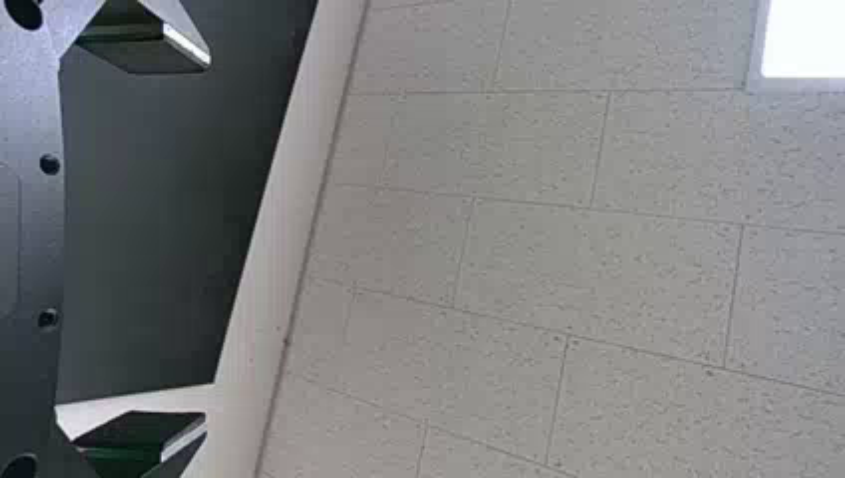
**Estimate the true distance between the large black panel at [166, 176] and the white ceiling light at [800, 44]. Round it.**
134 centimetres

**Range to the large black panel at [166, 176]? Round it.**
87 centimetres

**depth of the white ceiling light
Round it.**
89 centimetres

